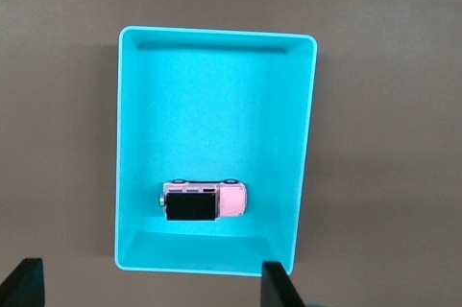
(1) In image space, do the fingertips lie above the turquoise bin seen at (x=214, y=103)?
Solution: No
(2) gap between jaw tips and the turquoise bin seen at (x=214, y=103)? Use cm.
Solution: About 42.0 cm
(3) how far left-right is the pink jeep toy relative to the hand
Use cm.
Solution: Right 2.5 cm
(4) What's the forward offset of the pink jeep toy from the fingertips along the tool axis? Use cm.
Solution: About 36.5 cm
